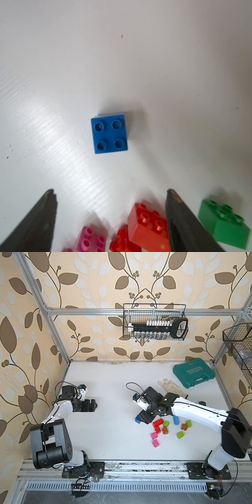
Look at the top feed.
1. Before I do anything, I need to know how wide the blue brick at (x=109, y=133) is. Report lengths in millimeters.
32 millimeters, roughly.
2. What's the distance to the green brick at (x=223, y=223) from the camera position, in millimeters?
156 millimeters or so.
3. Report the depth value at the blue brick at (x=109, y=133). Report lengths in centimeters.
15.2 centimeters from the camera.
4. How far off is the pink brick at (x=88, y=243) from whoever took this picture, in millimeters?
Somewhere near 172 millimeters.
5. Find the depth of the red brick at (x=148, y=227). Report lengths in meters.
0.163 meters or so.
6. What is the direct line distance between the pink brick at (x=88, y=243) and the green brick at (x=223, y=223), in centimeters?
That's roughly 13.5 centimeters.
